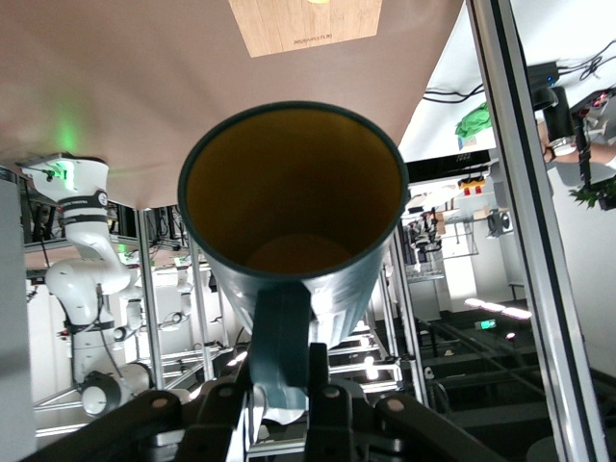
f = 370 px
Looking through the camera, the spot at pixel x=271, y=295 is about 12.0 cm away.
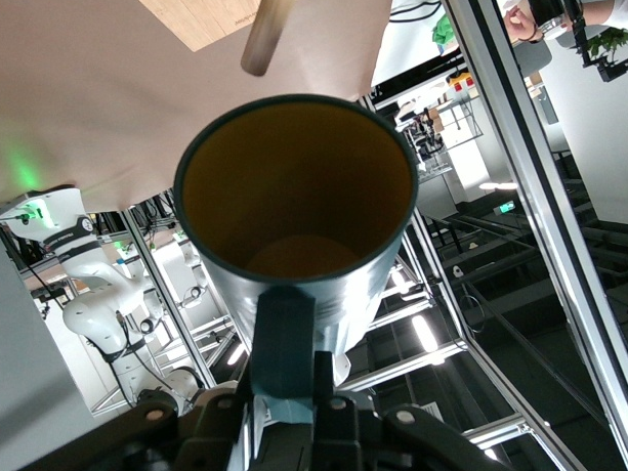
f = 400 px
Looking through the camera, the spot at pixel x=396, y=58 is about 138.4 cm away.
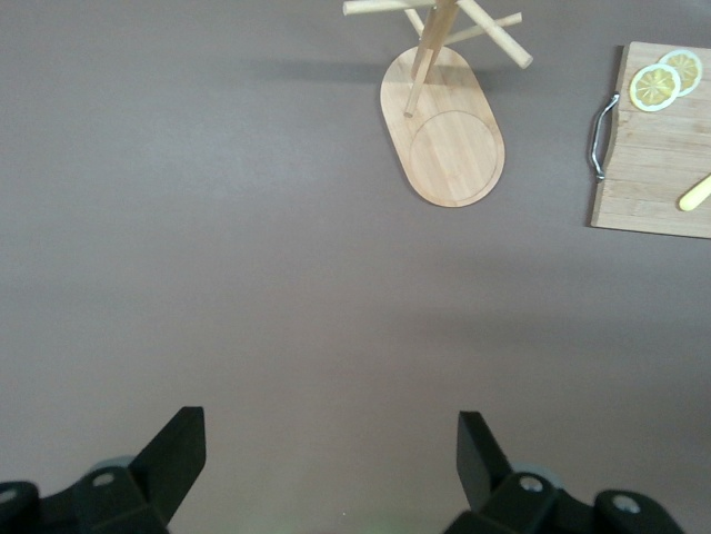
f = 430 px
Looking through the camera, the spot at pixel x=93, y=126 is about 60.2 cm away.
